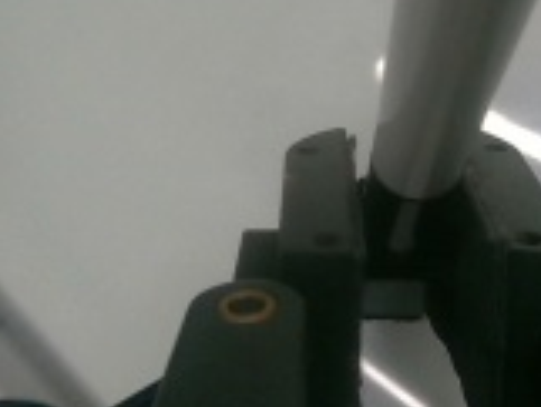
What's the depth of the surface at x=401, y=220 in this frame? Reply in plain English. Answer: Its depth is about 9.4 cm.
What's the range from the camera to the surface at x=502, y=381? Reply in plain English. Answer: About 7.7 cm.
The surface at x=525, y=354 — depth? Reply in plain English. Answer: Roughly 7.6 cm.
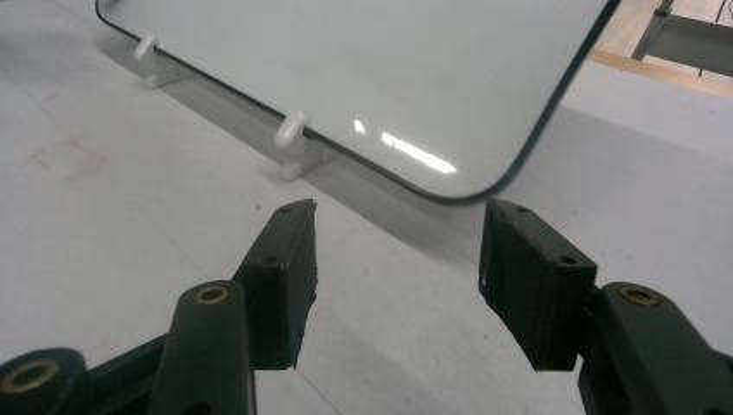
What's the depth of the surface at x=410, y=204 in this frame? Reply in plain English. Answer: Its depth is about 21.0 cm.
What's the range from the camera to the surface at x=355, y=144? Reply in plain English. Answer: About 19.4 cm.
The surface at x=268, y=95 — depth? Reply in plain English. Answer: Roughly 22.5 cm.
